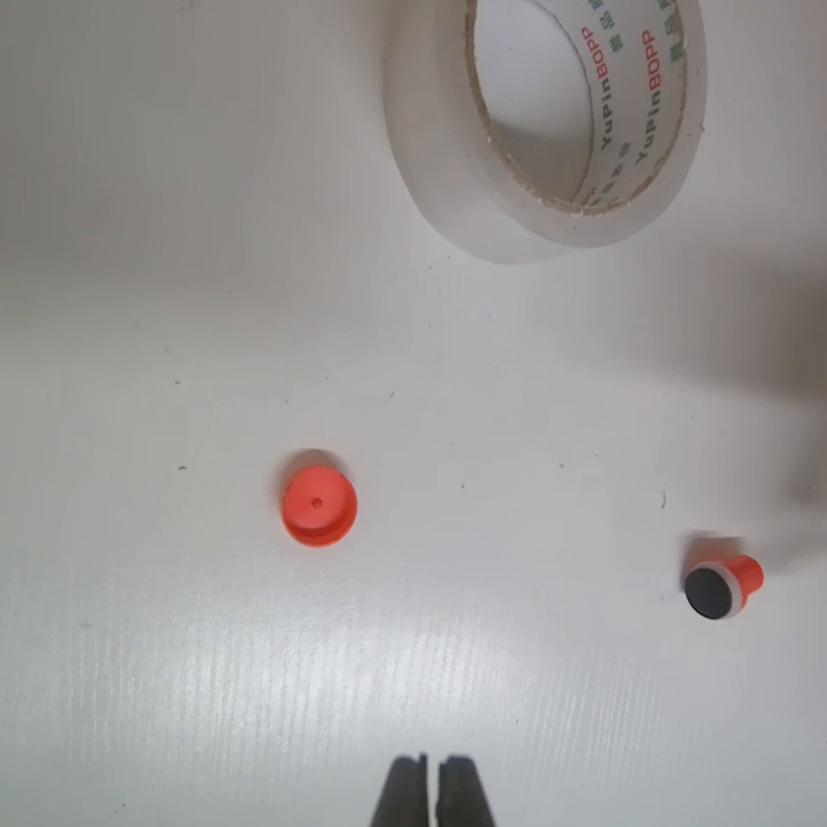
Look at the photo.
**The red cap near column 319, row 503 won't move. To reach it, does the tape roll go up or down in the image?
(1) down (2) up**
1

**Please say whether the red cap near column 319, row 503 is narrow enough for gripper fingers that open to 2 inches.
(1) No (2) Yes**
2

